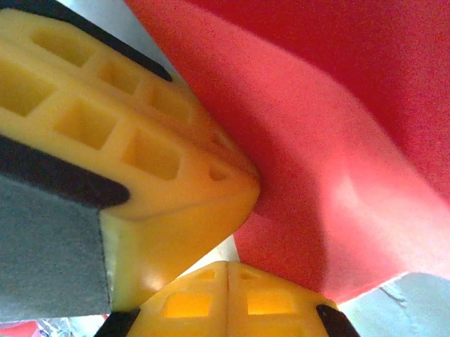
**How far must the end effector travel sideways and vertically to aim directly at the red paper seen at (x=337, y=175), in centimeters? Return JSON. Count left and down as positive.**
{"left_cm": -2.2, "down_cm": -4.8}

